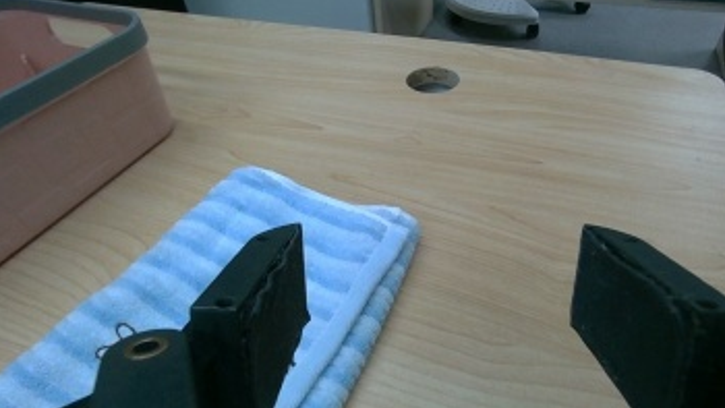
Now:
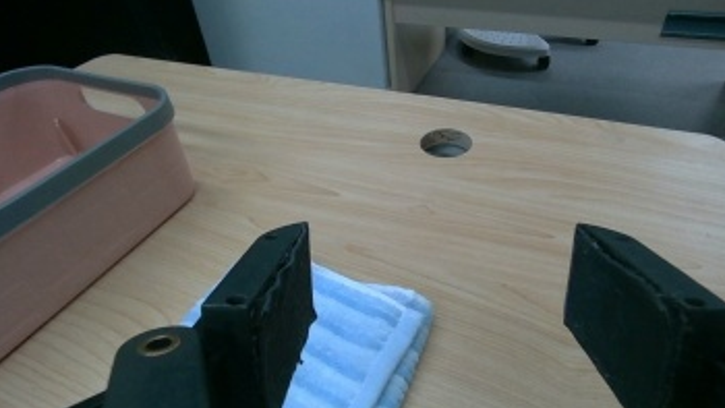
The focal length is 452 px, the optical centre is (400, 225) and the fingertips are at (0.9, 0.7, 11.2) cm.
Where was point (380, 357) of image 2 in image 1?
[364, 268]
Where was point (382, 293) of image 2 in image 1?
[366, 210]
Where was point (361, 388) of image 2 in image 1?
[345, 298]
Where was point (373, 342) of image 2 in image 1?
[358, 255]
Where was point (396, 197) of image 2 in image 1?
[382, 130]
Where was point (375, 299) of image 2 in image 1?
[360, 215]
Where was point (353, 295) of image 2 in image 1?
[337, 213]
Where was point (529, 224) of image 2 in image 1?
[517, 152]
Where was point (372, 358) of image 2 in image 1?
[356, 270]
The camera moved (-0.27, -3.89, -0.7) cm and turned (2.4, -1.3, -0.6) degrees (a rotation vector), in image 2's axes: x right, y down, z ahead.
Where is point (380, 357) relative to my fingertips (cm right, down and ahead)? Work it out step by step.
Match in image 1: (364, 268)
Lens distortion: small
Without the rotation = (364, 268) rotated by (-2.4, 1.3, 0.6) degrees = (374, 287)
Disparity in y = 287 − 357 = -70 px
Pixels from centre = 287 − 225 = 62 px
Depth = (focal length × move down − pixels from centre × move ahead) ÷ disparity = (452 × (-3.89) − 62 × (-0.7)) ÷ (-70) = (-1758.28 − (-43.4)) ÷ (-70) = -1714.88 ÷ (-70) = 24.5 cm
Right of the camera = (x − centre x) × depth ÷ focal length = (380 − 400) × 24.5 ÷ 452 = -1.1 cm
Down from the camera = (y − centre y) × depth ÷ focal length = (357 − 225) × 24.5 ÷ 452 = 7.2 cm
Offset = (right, down, depth) − fingertips = (-1.1, 7.2, 24.5) − (0.9, 0.7, 11.2) = (-2.0, 6.5, 13.3) cm
Between the fingers? no
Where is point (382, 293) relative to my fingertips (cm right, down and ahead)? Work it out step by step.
Match in image 1: (366, 210)
Lens distortion: small
Without the rotation = (366, 210) rotated by (-2.4, 1.3, 0.6) degrees = (376, 229)
Disparity in y = 229 − 293 = -64 px
Pixels from centre = 229 − 225 = 4 px
Depth = (focal length × move down − pixels from centre × move ahead) ÷ disparity = (452 × (-3.89) − 4 × (-0.7)) ÷ (-64) = (-1758.28 − (-2.8)) ÷ (-64) = -1755.48 ÷ (-64) = 27.4 cm
Right of the camera = (x − centre x) × depth ÷ focal length = (382 − 400) × 27.4 ÷ 452 = -1.1 cm
Down from the camera = (y − centre y) × depth ÷ focal length = (293 − 225) × 27.4 ÷ 452 = 4.1 cm
Offset = (right, down, depth) − fingertips = (-1.1, 4.1, 27.4) − (0.9, 0.7, 11.2) = (-2.0, 3.4, 16.2) cm
Between the fingers? no
